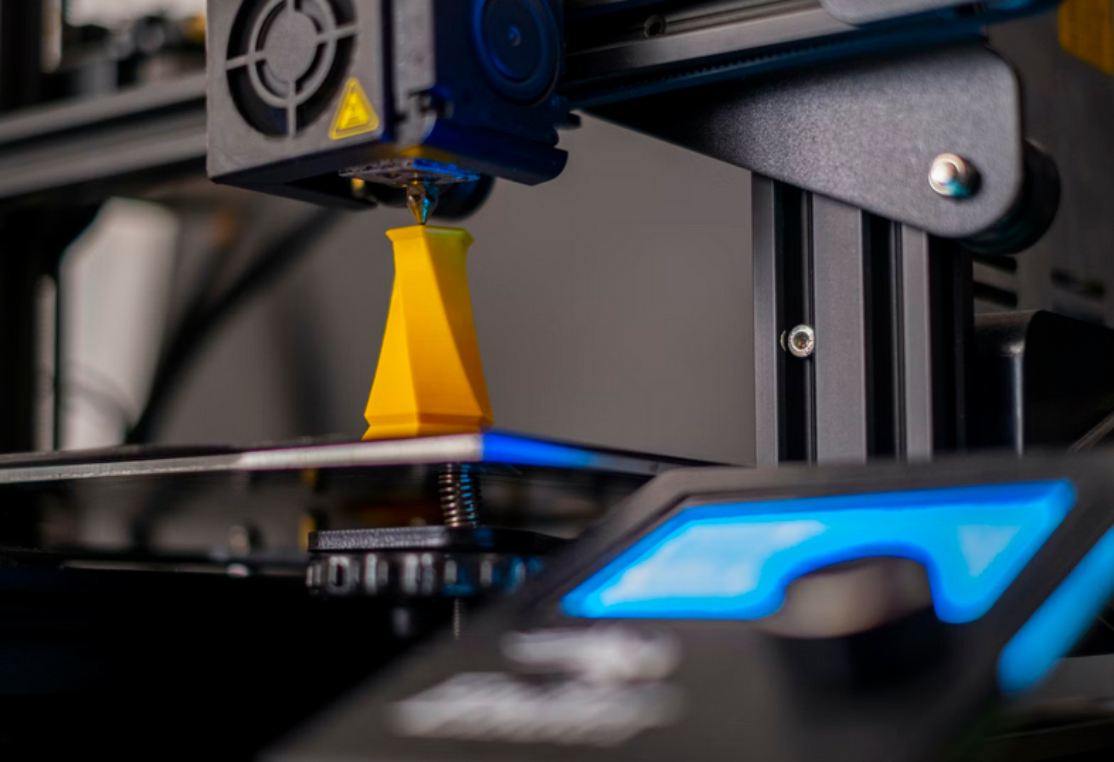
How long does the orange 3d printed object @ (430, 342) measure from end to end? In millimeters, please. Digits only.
43
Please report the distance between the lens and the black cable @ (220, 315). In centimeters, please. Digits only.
69.2
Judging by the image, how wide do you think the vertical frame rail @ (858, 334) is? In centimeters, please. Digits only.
4.6
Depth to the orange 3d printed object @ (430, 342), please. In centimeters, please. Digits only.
40.9
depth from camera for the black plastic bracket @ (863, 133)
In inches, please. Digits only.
15.8
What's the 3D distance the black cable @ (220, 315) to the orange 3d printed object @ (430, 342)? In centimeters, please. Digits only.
29.8
